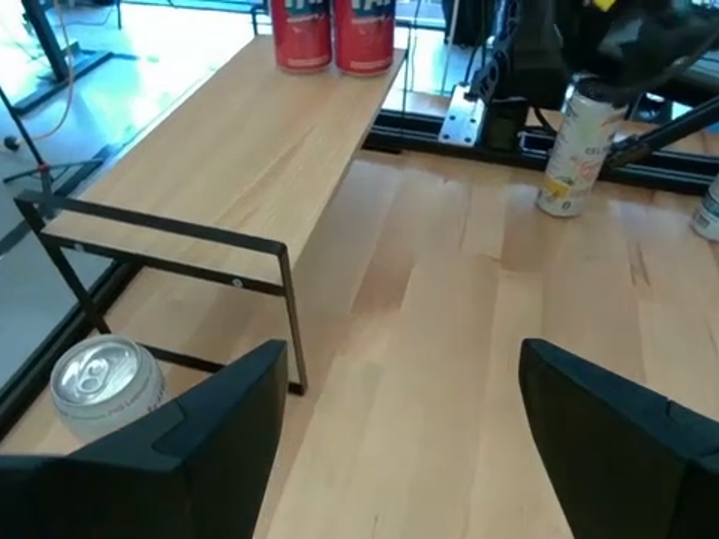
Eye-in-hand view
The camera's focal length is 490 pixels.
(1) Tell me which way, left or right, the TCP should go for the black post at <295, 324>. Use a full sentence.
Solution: Aligning the TCP with the black post at <295, 324> requires a shift to the left.
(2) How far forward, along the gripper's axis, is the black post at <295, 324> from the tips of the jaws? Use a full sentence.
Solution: Moving straight along its axis, the tool tip reaches the level of the black post at <295, 324> after 0.230 metres.
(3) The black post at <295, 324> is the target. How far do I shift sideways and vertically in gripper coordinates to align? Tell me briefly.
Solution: Move 0.055 metres to the left and 0.102 metres down.
